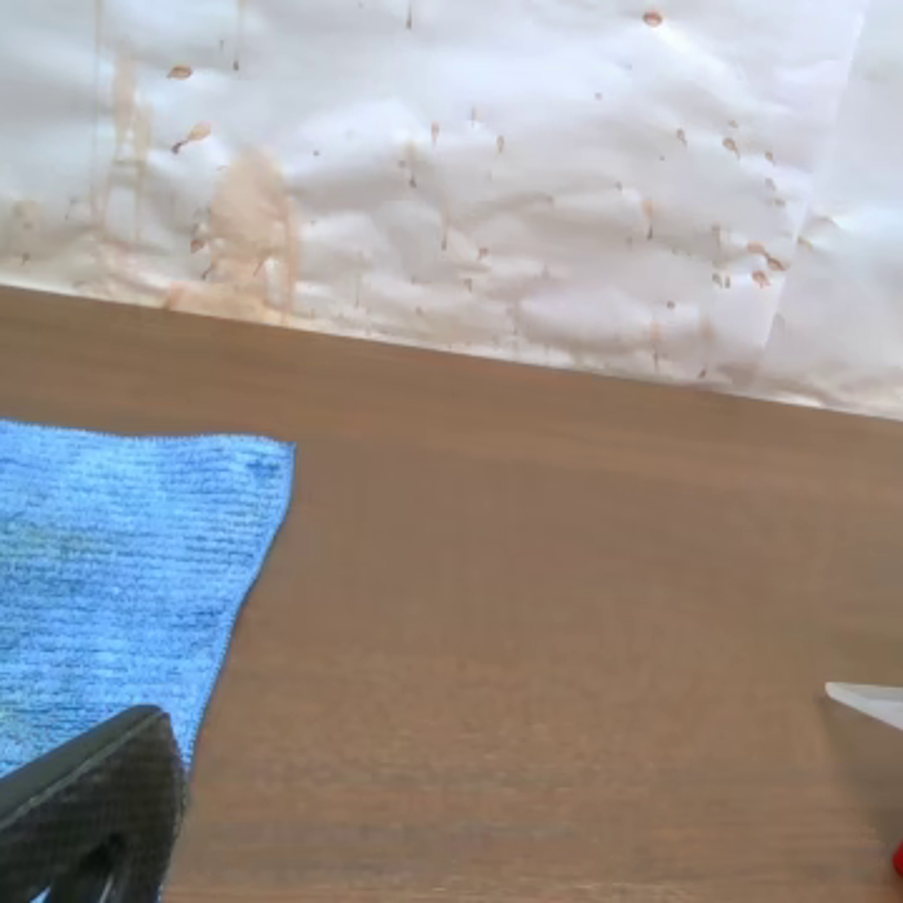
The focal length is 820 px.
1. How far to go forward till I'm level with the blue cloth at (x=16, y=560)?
Measured along the approach axis, the fingertips are short of the blue cloth by 19.4 centimeters.
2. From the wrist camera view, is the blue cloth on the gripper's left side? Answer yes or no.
yes
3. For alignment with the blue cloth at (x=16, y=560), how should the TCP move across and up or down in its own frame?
The alignment correction needed for the blue cloth at (x=16, y=560) in the tool frame is 23.7 centimeters left and 11.5 centimeters down.
